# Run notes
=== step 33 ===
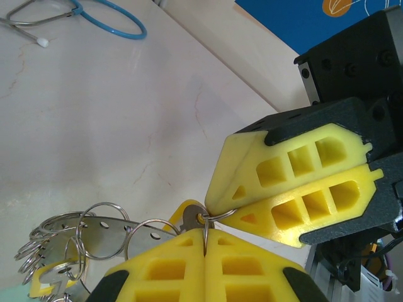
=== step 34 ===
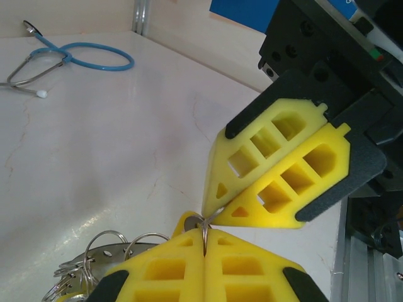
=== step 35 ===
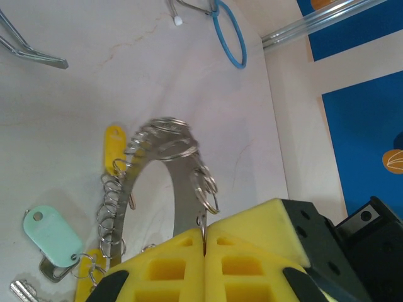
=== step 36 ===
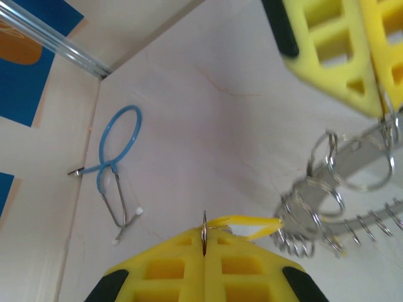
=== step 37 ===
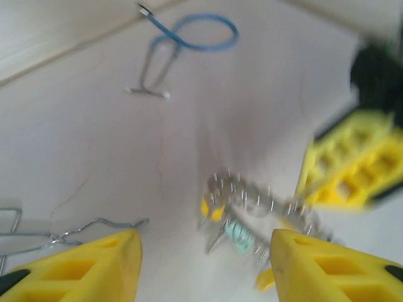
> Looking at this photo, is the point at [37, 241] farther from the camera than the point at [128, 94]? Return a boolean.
False
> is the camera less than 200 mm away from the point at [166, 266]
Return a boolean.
False
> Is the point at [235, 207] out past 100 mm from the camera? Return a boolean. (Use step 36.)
True
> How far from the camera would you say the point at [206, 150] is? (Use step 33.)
380 mm.
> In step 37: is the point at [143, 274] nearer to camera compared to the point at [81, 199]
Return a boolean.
True
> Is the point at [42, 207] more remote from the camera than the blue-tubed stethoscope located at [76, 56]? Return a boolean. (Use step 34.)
False
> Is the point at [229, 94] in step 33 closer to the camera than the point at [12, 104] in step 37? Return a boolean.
False
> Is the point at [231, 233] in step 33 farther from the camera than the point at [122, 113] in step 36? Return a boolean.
False
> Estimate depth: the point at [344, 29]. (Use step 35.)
725 mm.
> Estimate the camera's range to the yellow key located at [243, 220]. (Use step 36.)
108 mm.
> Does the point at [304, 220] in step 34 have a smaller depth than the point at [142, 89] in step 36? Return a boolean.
True
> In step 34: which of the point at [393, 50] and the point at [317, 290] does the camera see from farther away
The point at [393, 50].
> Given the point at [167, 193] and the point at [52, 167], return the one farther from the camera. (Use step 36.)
The point at [52, 167].
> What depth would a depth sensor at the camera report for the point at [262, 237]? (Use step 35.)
98 mm.
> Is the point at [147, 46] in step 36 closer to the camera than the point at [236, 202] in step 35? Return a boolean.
False
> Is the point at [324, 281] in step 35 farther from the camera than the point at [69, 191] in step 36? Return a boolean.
False
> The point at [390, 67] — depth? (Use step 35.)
647 mm.
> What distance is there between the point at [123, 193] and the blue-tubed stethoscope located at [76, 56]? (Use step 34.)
391 mm.
